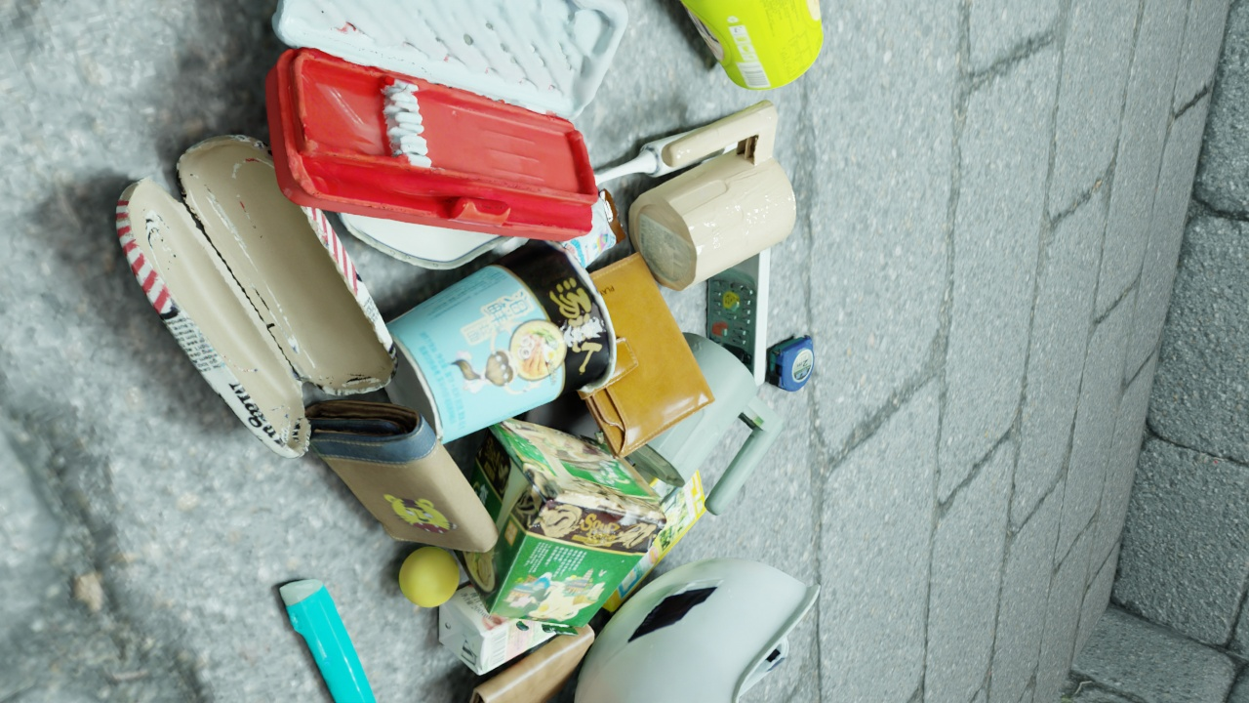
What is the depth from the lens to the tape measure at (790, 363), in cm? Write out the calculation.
Edge pixels: (792, 337), (792, 391)
Actual size across the line of sight ≈ 5.6 cm
Size in the image = 391 − 337 = 54 px
Focal length ≈ 900 px
Distance from the camera = focal length × actual size ÷ size in the image = 900 × 5.6 ÷ 54 = 93.3 cm
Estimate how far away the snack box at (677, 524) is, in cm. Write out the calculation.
Edge pixels: (662, 481), (611, 612)
Actual size across the line of sight ≈ 12.4 cm
Size in the image = √((662 − 611)² + (612 − 481)²) = 141 px
Distance from the camera = focal length × actual size ÷ size in the image = 900 × 12.4 ÷ 141 = 79.1 cm
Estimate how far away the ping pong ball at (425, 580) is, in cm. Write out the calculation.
Edge pixels: (398, 576), (460, 576)
Actual size across the line of sight ≈ 4.2 cm
Size in the image = 460 − 398 = 62 px
Distance from the camera = focal length × actual size ÷ size in the image = 900 × 4.2 ÷ 62 = 61.0 cm
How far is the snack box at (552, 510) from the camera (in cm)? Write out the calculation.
Edge pixels: (561, 431), (562, 627)
Actual size across the line of sight ≈ 13.4 cm
Size in the image = √((562 − 561)² + (627 − 431)²) = 196 px
Distance from the camera = focal length × actual size ÷ size in the image = 900 × 13.4 ÷ 196 = 61.5 cm
